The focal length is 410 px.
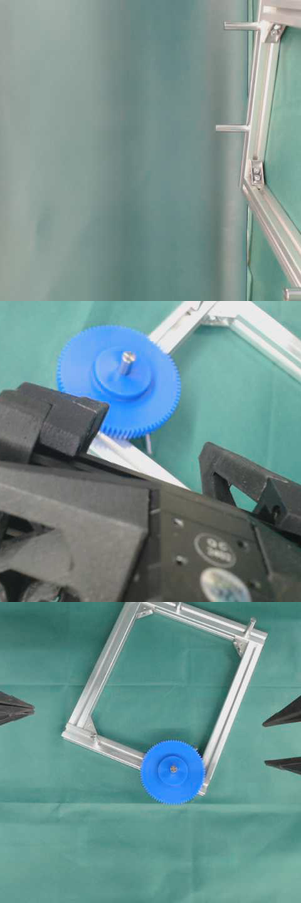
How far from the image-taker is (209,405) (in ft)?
1.372

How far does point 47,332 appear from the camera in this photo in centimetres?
44.9

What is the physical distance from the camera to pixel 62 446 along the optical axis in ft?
0.412

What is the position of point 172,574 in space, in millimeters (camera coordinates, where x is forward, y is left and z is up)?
(79, -4, -24)

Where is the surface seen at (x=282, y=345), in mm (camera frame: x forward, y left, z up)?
(451, -147, 118)

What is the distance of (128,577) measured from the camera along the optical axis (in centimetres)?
8.8

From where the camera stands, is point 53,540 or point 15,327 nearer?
point 53,540

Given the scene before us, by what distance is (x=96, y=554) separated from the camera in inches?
3.52

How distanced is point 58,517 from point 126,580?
2.0cm

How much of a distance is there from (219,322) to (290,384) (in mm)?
107

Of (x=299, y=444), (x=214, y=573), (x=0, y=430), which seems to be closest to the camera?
(x=214, y=573)

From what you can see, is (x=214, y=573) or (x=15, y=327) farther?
(x=15, y=327)

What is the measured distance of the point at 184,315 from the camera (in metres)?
0.444

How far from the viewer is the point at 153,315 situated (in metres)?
0.452

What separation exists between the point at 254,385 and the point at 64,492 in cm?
36.9

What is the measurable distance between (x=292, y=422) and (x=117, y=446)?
0.184 m

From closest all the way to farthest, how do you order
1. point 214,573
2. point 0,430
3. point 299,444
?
point 214,573 → point 0,430 → point 299,444

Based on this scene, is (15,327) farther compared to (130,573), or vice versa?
(15,327)

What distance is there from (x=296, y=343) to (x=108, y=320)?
0.213m

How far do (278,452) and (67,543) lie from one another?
35.0 centimetres

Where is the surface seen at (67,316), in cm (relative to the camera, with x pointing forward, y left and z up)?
(45.5, 9.1, 15.0)

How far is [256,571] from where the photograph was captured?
8.9 cm

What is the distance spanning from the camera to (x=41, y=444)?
0.125m
